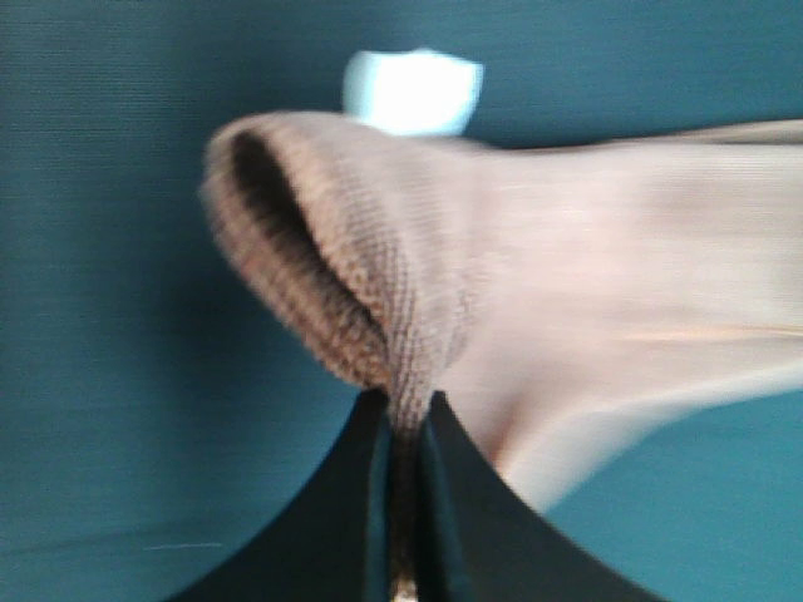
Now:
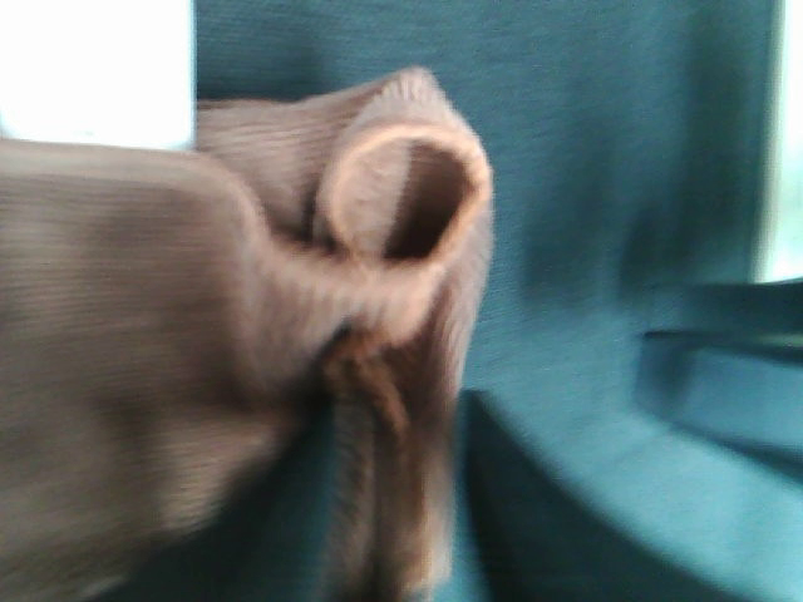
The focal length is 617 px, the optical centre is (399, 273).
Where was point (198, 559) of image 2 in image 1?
on the gripper
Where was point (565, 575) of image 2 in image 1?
on the gripper
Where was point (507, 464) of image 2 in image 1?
on the gripper
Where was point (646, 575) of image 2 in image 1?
on the gripper
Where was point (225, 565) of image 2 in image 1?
on the gripper
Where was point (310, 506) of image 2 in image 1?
on the gripper
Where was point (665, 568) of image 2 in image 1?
on the gripper
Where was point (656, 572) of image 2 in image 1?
on the gripper
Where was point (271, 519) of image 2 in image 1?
on the gripper
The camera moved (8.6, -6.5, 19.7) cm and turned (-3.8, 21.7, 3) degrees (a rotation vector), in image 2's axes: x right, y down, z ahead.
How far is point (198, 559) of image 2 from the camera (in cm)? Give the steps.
Same point in image 1: it moves with the camera, so can't triangulate
Estimated depth ≈ 6.6 cm
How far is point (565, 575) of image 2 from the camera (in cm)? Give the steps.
Same point in image 1: it moves with the camera, so can't triangulate
Estimated depth ≈ 8.0 cm
